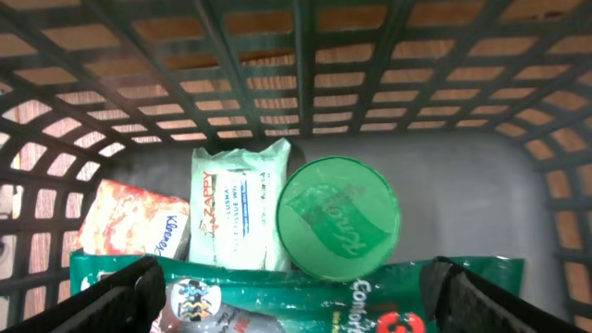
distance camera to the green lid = 6.1 inches
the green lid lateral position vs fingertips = Right 0.9 inches
